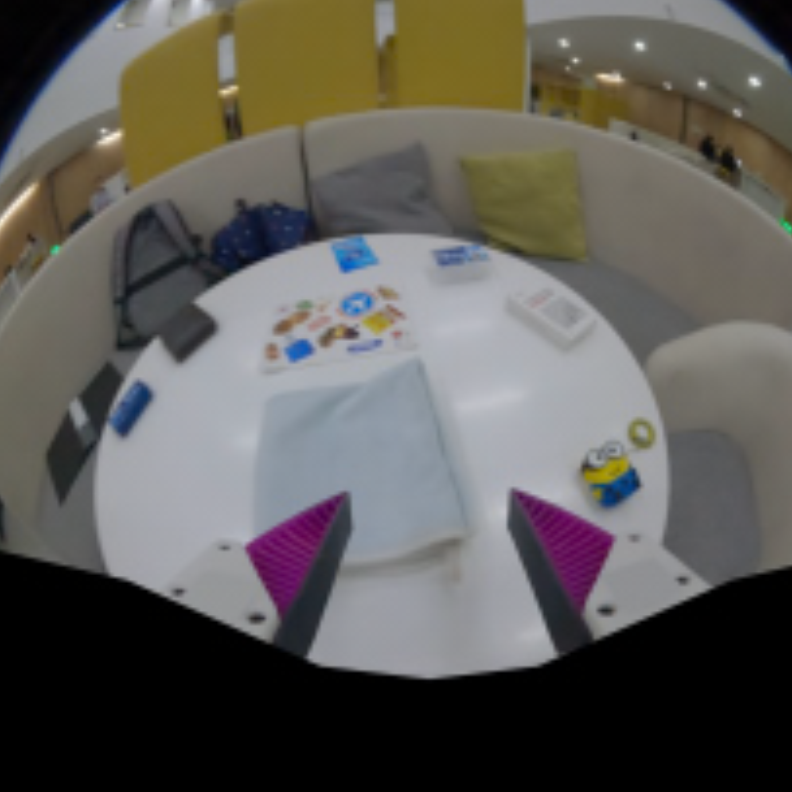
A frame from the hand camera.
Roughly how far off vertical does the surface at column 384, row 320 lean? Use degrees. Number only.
90
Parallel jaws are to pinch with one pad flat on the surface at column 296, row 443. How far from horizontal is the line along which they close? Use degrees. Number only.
87
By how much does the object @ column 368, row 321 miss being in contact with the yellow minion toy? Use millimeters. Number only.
255
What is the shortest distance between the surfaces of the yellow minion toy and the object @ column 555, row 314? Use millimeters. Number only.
158
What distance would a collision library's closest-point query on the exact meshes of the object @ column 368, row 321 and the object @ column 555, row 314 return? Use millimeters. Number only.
142
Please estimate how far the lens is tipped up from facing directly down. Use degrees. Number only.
38
